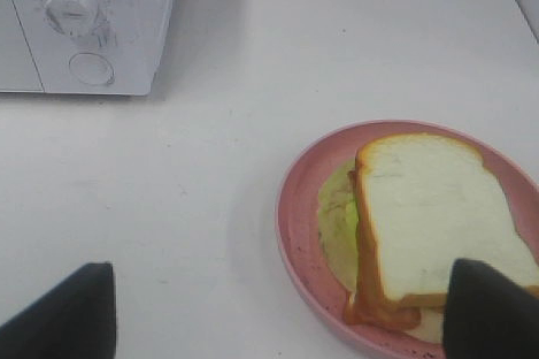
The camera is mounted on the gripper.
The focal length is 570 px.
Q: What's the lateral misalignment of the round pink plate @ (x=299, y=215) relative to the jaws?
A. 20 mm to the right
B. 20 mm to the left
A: A.
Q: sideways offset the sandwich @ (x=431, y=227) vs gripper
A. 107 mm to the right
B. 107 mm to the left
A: A.
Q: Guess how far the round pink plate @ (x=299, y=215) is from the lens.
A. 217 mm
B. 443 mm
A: B.
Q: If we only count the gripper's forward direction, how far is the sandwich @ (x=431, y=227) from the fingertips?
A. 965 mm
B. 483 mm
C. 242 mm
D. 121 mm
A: C.
